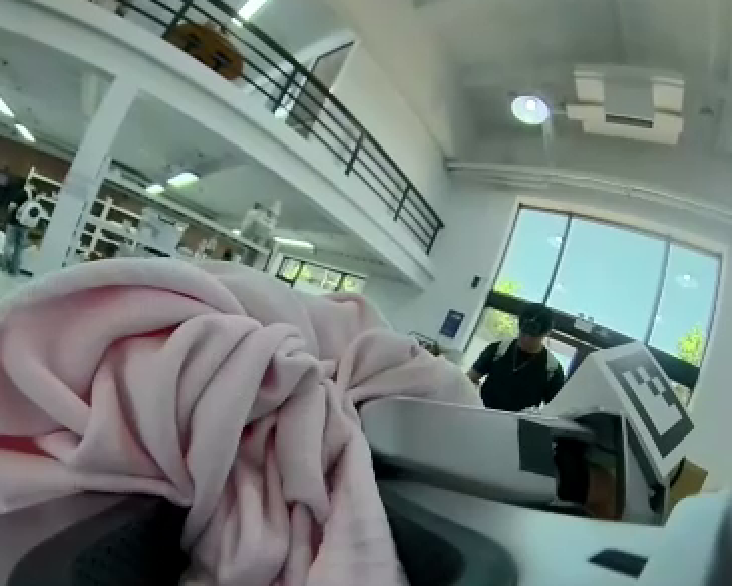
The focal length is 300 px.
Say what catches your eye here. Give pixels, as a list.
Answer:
- pink garment (167, 390)

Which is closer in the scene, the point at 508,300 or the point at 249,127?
the point at 249,127

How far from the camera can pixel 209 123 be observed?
2361mm

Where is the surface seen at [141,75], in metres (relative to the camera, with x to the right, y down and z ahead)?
(-1.688, -1.919, 1.792)

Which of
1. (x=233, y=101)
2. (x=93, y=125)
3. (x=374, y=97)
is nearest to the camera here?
(x=93, y=125)

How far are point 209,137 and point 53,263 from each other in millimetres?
1879

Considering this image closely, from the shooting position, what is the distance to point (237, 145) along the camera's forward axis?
8.613 feet

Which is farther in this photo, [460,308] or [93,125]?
[460,308]

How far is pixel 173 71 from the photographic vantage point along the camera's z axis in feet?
6.389

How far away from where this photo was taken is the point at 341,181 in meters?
3.638

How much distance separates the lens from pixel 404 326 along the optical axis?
18.687 ft

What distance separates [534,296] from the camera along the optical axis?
17.152 ft

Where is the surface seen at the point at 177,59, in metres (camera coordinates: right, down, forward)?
(-1.412, -2.071, 1.919)

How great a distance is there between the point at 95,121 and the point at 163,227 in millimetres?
1111

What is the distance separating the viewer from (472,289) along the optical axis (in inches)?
214.91

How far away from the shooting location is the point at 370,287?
6233 mm

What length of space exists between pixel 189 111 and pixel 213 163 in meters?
1.494

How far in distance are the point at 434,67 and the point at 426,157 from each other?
1.513 metres
